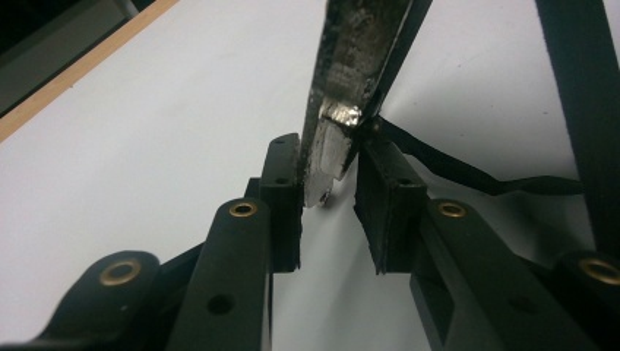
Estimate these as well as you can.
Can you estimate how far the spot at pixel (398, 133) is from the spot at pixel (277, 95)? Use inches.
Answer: ~3.4 in
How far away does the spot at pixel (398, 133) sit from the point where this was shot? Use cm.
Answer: ~16.7 cm
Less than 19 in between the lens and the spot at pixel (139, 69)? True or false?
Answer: True
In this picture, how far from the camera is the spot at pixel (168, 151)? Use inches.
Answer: ~7.9 in
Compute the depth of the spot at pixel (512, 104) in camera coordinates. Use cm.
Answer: ~16.1 cm
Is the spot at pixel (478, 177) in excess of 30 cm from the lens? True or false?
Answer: False
